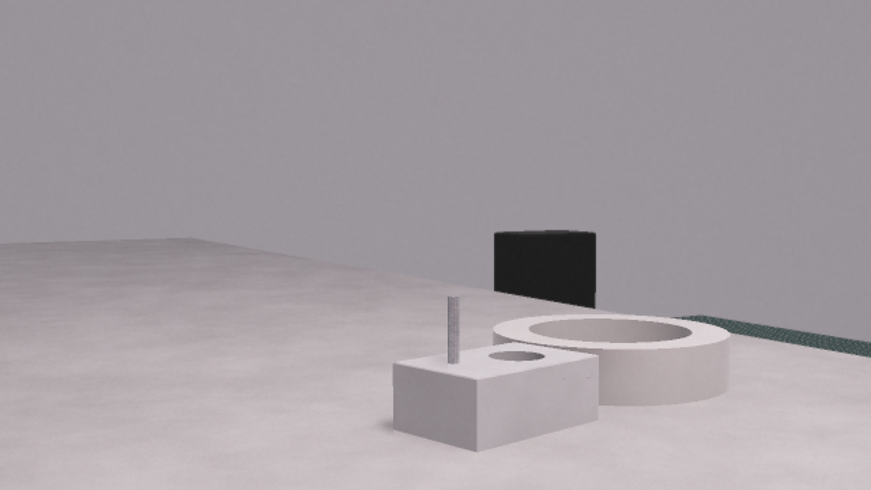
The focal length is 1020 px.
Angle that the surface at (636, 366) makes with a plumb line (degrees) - 0°
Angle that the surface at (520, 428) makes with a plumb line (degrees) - 0°
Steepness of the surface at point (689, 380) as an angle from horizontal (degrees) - 90°
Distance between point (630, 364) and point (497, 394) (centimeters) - 8.8 cm
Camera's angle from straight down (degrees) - 86°
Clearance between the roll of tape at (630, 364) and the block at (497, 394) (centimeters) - 1.3 cm
